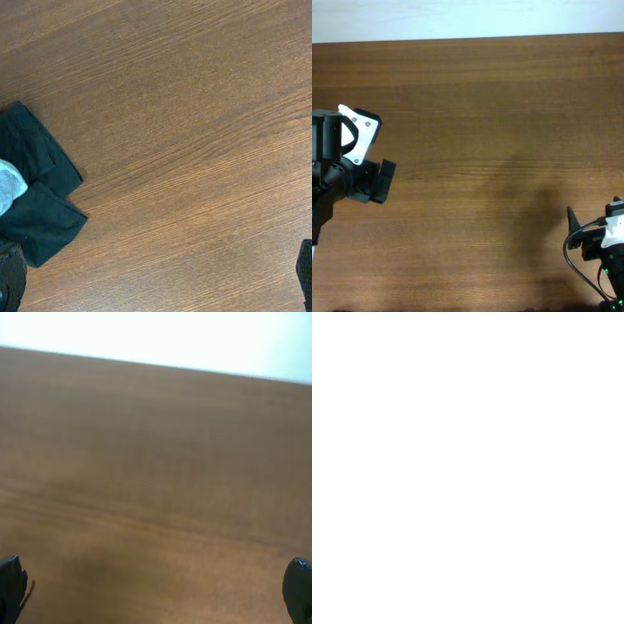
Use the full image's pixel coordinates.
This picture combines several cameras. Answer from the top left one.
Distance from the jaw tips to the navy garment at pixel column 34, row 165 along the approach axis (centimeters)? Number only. 27.5
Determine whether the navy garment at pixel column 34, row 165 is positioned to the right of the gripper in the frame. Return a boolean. False
